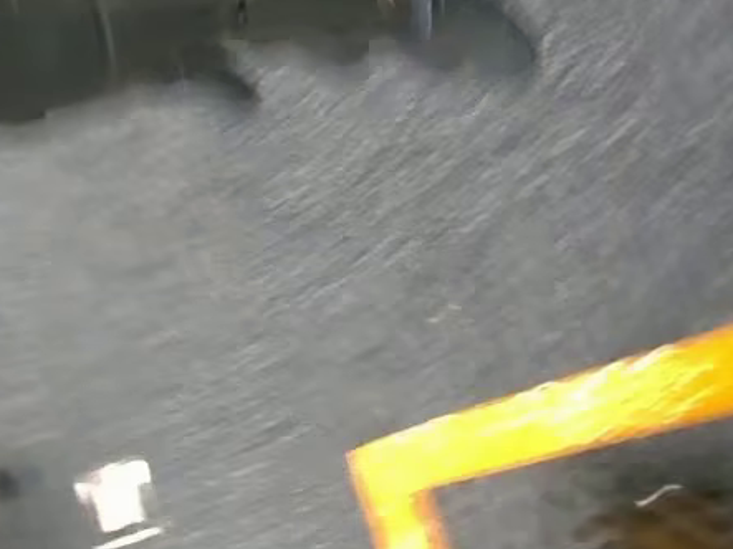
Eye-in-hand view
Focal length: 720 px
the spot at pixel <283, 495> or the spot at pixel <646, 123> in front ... spot at pixel <646, 123>
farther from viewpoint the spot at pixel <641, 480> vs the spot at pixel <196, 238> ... spot at pixel <196, 238>
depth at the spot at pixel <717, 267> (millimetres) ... 458
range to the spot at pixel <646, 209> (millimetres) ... 482
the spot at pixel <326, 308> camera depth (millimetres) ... 633
